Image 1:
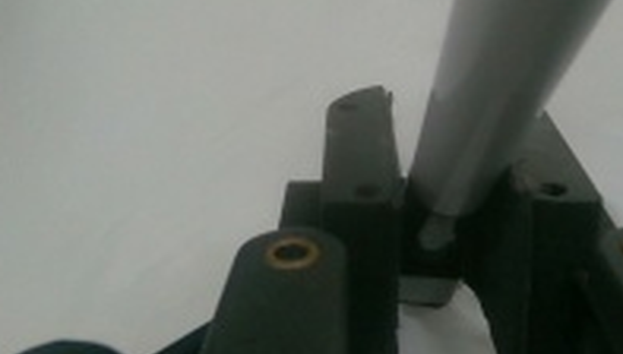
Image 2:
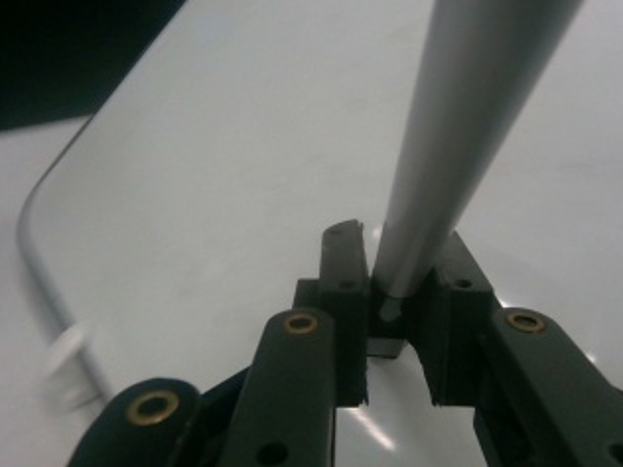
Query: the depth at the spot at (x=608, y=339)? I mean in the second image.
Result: It's roughly 0.094m from the lens.
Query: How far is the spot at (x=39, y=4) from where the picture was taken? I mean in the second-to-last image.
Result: Around 0.224m.
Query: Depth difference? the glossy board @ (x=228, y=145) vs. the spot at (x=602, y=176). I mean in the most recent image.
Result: 0.082m more distance.
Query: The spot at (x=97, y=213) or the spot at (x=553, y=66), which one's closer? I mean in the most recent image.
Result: That's the spot at (x=553, y=66).
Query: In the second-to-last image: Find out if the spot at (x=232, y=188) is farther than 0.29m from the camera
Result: No.
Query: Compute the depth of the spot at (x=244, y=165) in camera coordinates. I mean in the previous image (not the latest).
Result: Estimated at 0.155m.
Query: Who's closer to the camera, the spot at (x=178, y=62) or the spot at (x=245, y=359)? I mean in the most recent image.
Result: Going with the spot at (x=245, y=359).
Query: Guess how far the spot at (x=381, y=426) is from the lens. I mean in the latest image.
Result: Approximately 0.112m.
